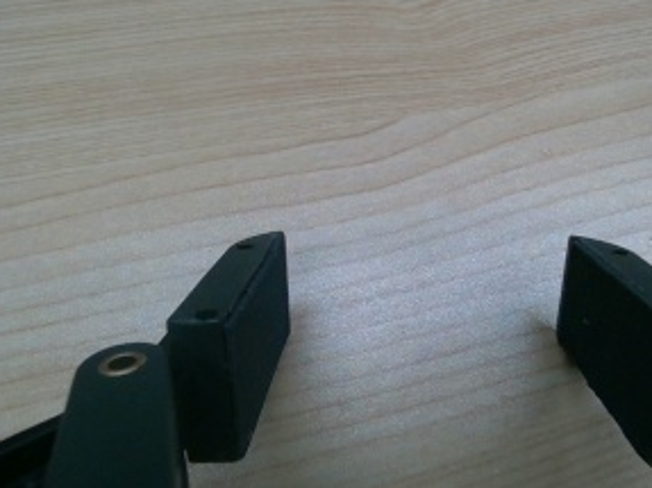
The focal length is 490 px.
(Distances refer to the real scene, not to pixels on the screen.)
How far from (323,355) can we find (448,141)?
0.068 metres

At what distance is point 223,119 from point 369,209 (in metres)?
0.052

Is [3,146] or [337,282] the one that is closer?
[337,282]

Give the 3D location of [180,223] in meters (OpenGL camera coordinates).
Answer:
(-0.036, 0.005, -0.129)

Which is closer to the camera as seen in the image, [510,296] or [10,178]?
[510,296]

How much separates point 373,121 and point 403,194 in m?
0.026

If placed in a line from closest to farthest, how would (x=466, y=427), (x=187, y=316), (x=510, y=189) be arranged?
(x=187, y=316) < (x=466, y=427) < (x=510, y=189)

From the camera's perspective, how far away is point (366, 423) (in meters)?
0.102

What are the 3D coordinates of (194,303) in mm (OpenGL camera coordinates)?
(-18, -8, -72)

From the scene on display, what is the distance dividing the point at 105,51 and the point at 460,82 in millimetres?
112

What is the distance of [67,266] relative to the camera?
12.6cm

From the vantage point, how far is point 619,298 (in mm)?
72

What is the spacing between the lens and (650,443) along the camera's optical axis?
2.58 inches

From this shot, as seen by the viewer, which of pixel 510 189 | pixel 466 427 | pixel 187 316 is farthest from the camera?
pixel 510 189

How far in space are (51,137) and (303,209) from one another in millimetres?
76

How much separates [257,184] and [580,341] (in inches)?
3.41

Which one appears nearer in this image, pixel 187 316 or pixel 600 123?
pixel 187 316

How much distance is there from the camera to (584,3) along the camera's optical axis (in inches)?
6.29

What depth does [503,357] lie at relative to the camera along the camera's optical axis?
0.345ft

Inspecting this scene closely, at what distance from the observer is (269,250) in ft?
0.288

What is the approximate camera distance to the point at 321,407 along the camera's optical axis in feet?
0.341

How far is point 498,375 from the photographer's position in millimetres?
104

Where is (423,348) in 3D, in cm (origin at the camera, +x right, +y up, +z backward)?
(2.2, -2.3, -10.8)
